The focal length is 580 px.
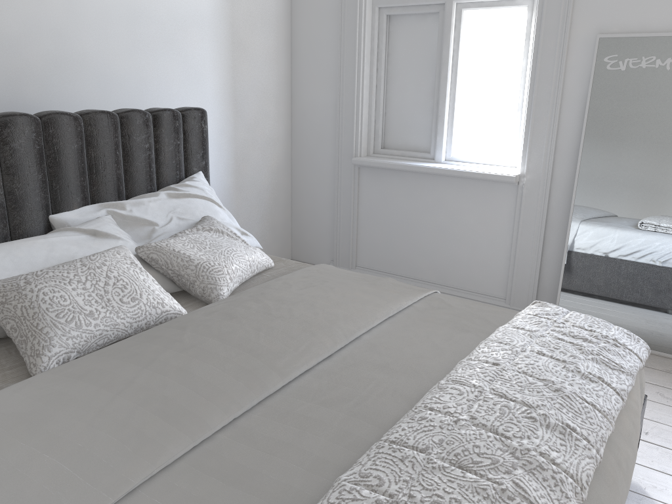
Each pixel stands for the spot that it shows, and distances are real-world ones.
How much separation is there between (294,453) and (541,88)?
2569 mm

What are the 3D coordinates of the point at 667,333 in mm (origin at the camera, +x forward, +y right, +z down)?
(2918, 1660, 417)

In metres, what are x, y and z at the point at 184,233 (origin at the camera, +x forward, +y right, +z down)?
(2.26, -0.59, -0.06)

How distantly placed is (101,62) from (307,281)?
165 centimetres

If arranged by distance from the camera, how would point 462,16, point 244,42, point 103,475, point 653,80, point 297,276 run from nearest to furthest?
point 103,475 → point 297,276 → point 653,80 → point 462,16 → point 244,42

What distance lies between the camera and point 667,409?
2446 millimetres

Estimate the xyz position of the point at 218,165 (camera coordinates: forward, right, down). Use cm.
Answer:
(362, -73, -52)

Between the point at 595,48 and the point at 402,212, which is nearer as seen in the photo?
the point at 595,48

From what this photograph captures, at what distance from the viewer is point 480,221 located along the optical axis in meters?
3.48

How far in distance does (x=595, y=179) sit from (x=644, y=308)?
2.30ft

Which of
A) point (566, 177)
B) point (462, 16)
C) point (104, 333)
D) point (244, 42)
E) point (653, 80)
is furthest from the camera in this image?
point (244, 42)

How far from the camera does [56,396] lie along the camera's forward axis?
1.37m

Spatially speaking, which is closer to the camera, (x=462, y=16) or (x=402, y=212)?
(x=462, y=16)

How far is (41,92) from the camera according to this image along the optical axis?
2.64m

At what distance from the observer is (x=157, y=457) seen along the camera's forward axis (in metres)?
1.17

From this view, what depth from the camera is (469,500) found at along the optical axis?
102 cm

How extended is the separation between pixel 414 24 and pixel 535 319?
2414 millimetres

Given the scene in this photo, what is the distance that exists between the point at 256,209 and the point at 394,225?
95 centimetres

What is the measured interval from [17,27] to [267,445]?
2.23 meters

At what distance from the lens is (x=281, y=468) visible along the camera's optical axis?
1170mm

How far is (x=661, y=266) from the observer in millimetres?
2888

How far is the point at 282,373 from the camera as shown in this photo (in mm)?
1498

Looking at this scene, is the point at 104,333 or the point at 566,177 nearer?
the point at 104,333
